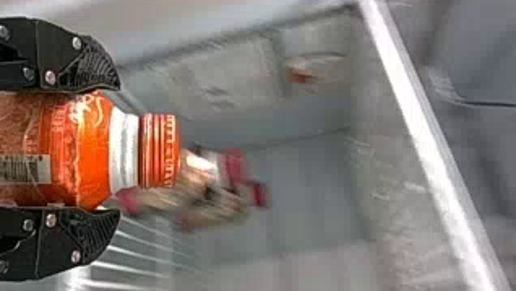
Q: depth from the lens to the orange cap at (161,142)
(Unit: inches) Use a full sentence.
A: The orange cap at (161,142) appears at a camera distance of 6 inches.
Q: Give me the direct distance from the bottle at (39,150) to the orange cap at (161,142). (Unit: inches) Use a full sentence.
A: The real-world distance between the bottle at (39,150) and the orange cap at (161,142) is approximately 2 inches.
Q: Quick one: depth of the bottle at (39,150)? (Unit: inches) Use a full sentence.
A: From where the picture was taken, the bottle at (39,150) is about 5 inches away.
